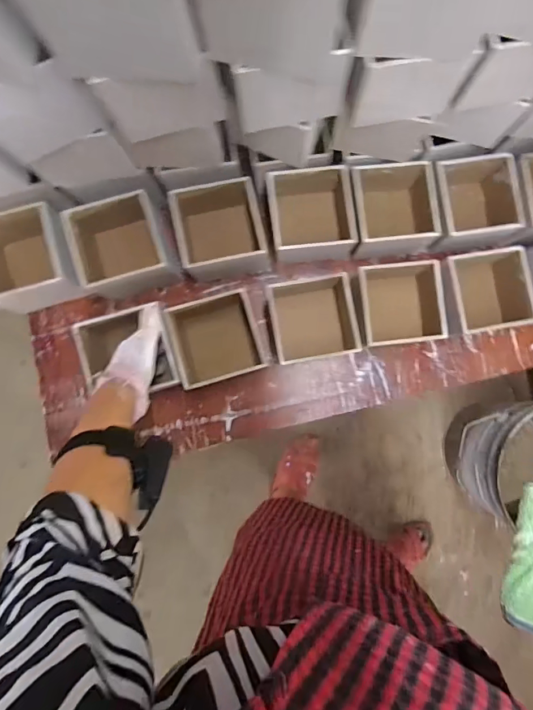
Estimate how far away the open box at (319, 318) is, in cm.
64.9
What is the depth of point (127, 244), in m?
0.594
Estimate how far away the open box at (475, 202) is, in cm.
69.4
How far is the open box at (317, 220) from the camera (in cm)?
66.5
